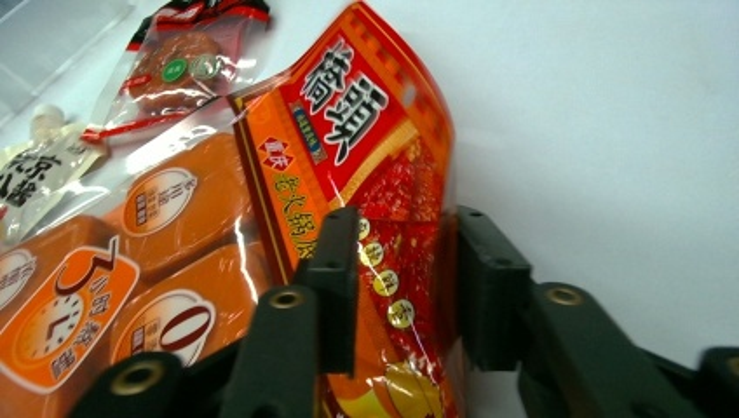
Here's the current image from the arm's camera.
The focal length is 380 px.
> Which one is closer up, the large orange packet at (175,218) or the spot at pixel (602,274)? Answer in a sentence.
Of the two, the large orange packet at (175,218) and the spot at pixel (602,274), the one nearest the camera is the spot at pixel (602,274).
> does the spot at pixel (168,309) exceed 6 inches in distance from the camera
no
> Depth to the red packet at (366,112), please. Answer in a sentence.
The camera sees the red packet at (366,112) at a depth of 15.7 centimetres.
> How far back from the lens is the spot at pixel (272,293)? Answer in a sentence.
The range from the camera to the spot at pixel (272,293) is 7.0 centimetres.
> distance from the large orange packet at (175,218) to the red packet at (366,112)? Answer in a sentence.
The 3D distance between the large orange packet at (175,218) and the red packet at (366,112) comes to 9.0 centimetres.
